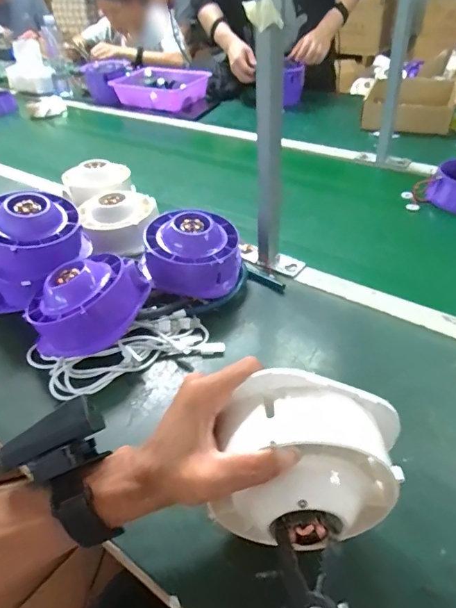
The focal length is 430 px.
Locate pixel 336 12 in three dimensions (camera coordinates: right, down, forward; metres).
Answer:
(0.301, -0.812, 1.182)

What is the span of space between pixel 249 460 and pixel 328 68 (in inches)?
48.44

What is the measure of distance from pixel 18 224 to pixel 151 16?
73.25 inches

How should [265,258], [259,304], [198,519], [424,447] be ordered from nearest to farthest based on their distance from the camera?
1. [198,519]
2. [424,447]
3. [259,304]
4. [265,258]

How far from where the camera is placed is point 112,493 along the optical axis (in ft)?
0.986

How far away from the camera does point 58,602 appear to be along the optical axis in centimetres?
74.7

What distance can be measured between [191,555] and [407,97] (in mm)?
1141

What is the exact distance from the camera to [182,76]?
53.08 inches

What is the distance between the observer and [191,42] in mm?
2329

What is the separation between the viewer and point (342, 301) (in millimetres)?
581

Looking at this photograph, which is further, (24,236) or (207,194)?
(207,194)

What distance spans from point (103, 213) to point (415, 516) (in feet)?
1.915

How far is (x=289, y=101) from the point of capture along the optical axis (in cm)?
112.5

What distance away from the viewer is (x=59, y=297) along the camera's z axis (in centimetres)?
50.4

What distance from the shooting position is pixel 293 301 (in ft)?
1.930

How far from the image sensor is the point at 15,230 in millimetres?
547

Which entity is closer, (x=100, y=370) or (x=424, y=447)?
(x=424, y=447)

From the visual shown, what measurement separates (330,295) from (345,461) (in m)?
0.335

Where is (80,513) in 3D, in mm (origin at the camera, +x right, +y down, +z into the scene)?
(-102, 145, 301)

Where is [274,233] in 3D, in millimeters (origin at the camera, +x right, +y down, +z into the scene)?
(68, -104, 632)

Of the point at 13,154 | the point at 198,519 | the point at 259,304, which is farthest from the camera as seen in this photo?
the point at 13,154

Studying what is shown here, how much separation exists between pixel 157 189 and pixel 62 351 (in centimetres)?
48.3

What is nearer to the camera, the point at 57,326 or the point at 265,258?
the point at 57,326
